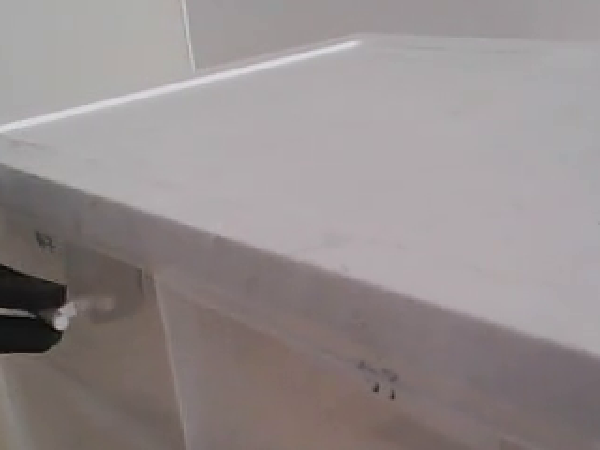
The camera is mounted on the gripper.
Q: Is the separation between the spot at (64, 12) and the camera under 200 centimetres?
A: yes
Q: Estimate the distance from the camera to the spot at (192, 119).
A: 35.3 centimetres
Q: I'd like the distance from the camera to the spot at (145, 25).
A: 95.0 centimetres
